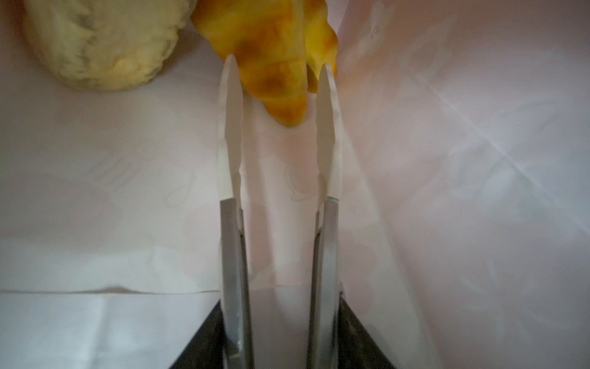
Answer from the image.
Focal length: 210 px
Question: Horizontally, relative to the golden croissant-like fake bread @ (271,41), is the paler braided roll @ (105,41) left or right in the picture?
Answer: left

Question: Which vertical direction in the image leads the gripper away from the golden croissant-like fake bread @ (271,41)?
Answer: down

